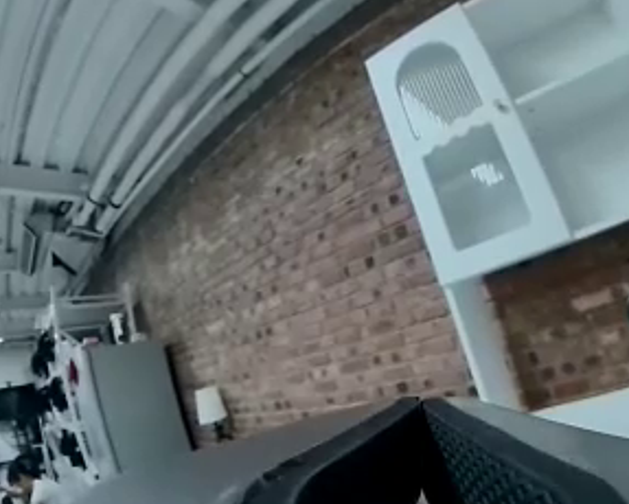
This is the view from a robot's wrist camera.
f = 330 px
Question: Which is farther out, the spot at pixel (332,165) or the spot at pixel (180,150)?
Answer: the spot at pixel (180,150)

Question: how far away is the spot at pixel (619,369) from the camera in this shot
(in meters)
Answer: around 0.64 metres

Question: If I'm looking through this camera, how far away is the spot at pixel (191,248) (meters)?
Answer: around 2.05 metres

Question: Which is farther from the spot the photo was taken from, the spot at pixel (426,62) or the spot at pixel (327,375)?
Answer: the spot at pixel (327,375)

